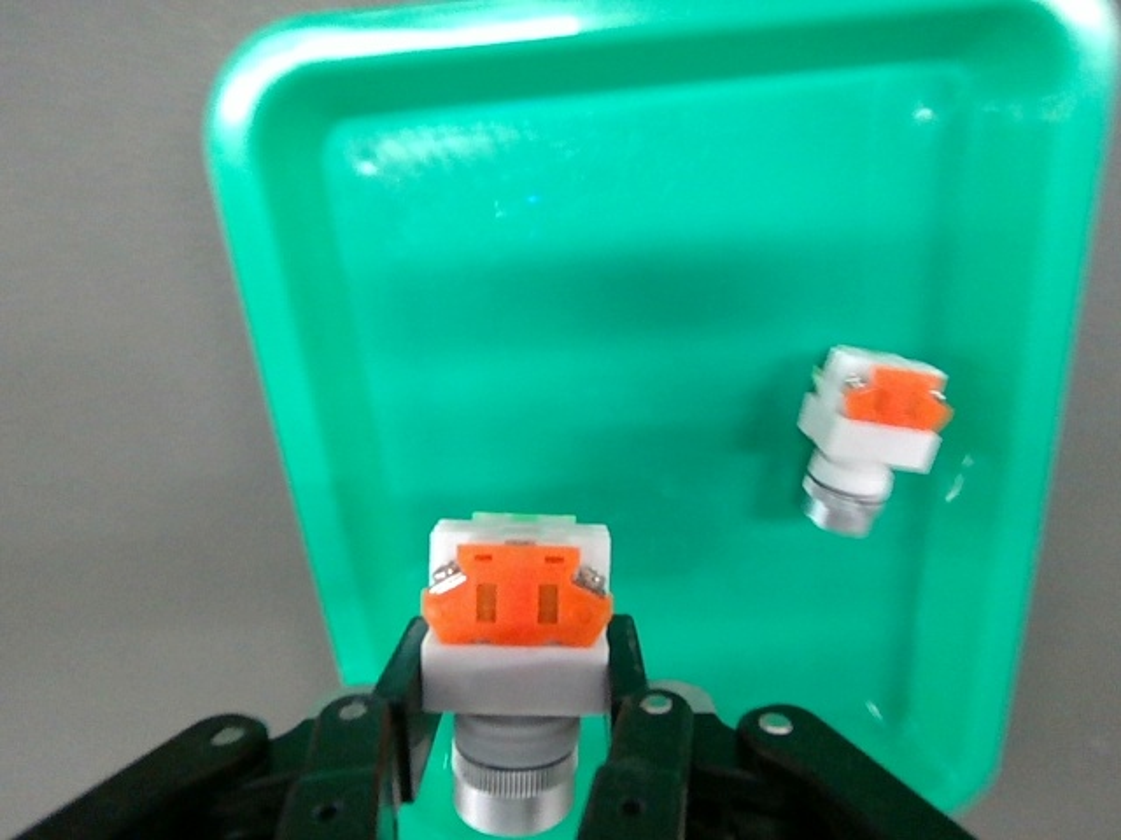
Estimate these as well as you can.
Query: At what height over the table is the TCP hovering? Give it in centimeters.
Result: 10.8 cm.
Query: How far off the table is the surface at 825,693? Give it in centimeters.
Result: 0.0 cm.
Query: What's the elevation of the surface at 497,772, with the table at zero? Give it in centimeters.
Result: 13.4 cm.
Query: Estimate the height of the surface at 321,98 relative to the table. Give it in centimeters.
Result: 1.6 cm.
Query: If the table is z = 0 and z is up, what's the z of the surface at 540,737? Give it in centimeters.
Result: 13.2 cm.
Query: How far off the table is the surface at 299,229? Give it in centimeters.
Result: 1.7 cm.
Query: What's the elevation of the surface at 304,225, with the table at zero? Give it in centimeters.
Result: 1.5 cm.
